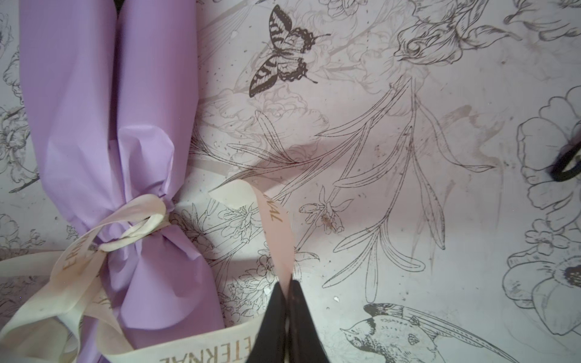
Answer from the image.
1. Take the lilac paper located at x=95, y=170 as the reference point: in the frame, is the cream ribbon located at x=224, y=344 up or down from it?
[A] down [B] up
A
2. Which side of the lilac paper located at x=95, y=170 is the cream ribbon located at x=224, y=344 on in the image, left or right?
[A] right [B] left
A
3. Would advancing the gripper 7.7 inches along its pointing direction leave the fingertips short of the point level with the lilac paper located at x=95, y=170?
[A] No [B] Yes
A
